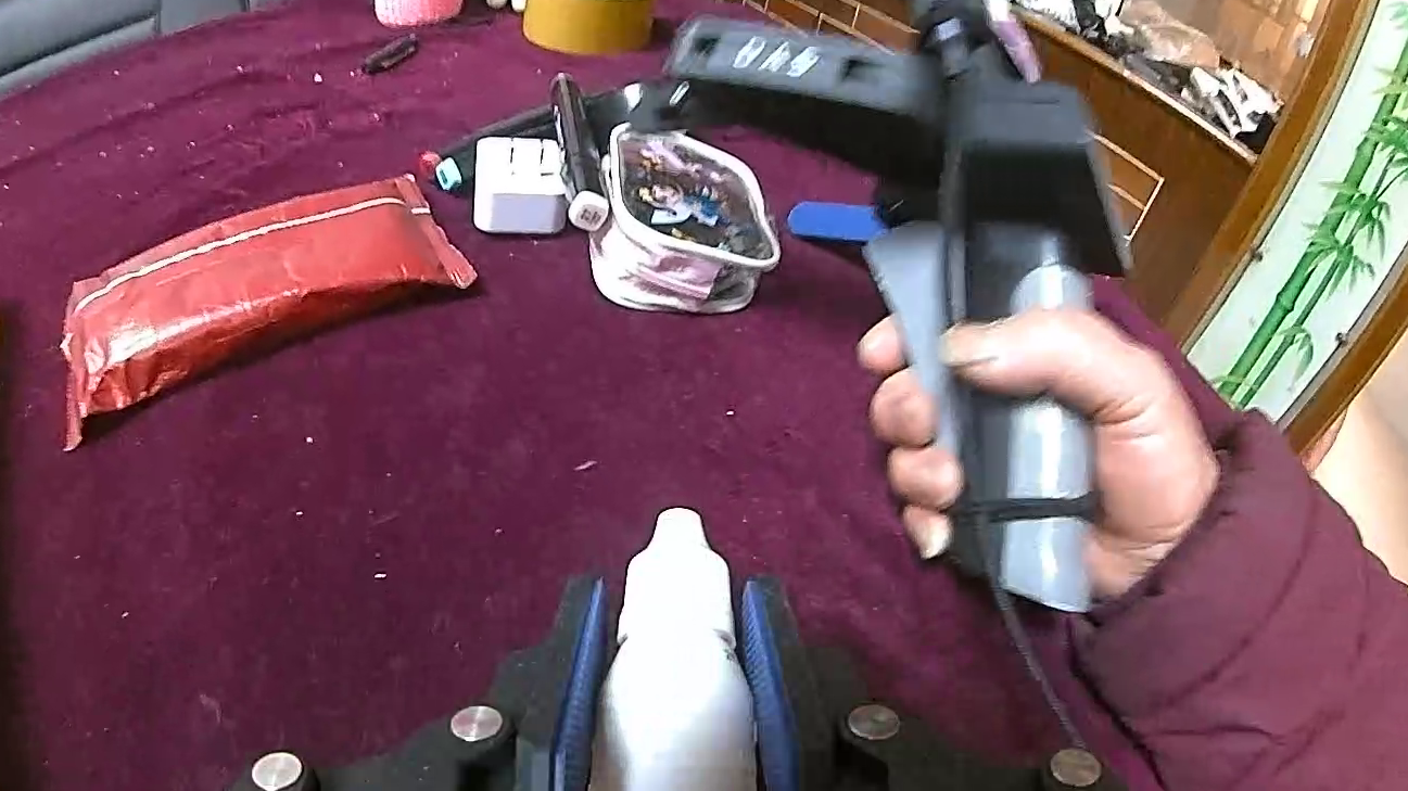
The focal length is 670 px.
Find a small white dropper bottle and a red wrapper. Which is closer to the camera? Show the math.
Small white dropper bottle: pixel (674, 741), depth ≈ 8.8 cm
Red wrapper: pixel (240, 285), depth ≈ 19.5 cm
Depths: 8.8 < 19.5
Closer: small white dropper bottle
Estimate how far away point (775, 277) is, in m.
0.28
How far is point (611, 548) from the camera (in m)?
0.18
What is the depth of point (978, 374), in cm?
15.9
